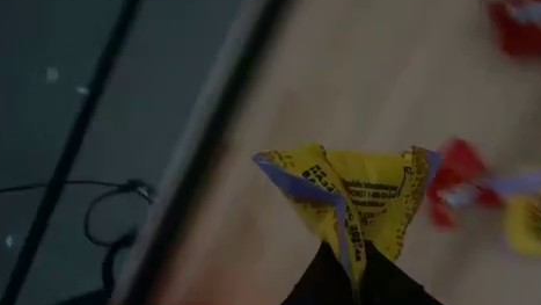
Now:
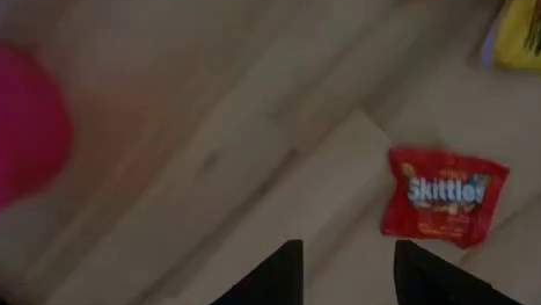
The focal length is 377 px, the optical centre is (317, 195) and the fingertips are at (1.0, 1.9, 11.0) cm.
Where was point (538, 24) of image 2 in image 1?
[535, 224]
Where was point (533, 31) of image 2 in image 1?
[535, 229]
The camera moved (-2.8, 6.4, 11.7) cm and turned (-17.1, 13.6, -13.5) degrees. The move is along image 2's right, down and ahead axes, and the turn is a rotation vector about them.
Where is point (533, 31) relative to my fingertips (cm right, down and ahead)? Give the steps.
Match in image 1: (535, 229)
Lens distortion: small
Without the rotation = (535, 229) rotated by (17.1, -13.6, 13.5) degrees = (429, 154)
Parallax in y = 154 − 31 = 123 px
Pixels from centre = 154 − 195 = -41 px
Depth = (focal length × move down − pixels from centre × move ahead) ÷ parallax = (377 × 6.4 − (-41) × 11.7) ÷ 123 = (2412.8 − (-479.7)) ÷ 123 = 2892.5 ÷ 123 = 23.5 cm
Right of the camera ≈ 13.6 cm
Down from the camera ≈ -10.3 cm
From the fingertips = (right, down, depth) − fingertips = (13.6, -10.3, 23.5) − (1.0, 1.9, 11.0) = (12.6, -12.2, 12.5) cm
Between the fingers? no
